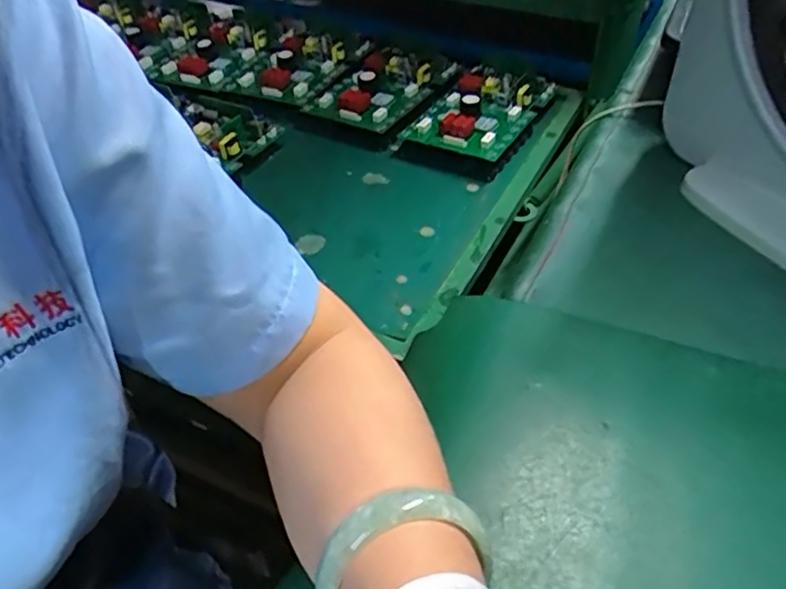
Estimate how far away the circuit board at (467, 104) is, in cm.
77.9
